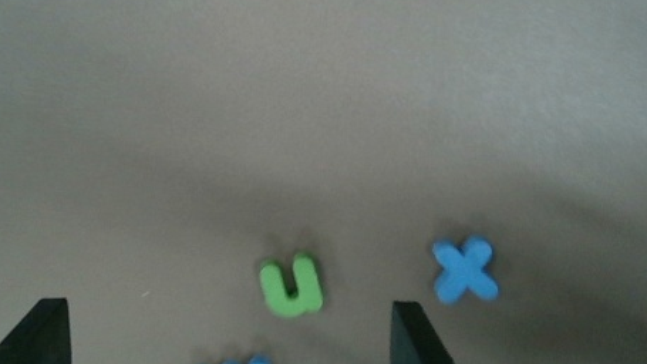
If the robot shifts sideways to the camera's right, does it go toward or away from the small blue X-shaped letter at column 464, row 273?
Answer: toward
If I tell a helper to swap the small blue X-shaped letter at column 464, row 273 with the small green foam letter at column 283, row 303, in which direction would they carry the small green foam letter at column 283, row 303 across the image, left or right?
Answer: right
